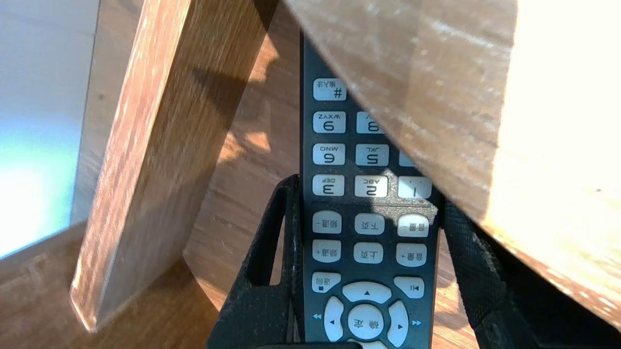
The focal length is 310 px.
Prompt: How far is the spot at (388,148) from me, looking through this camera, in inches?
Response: 3.7 inches.

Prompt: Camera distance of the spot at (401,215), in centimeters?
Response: 9.9 centimeters.

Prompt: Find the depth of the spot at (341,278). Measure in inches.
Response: 4.0 inches.

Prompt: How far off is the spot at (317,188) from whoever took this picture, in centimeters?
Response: 10.0 centimeters.

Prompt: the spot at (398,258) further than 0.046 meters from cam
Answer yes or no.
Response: Yes.

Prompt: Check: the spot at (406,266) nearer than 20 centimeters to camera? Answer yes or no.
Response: Yes.

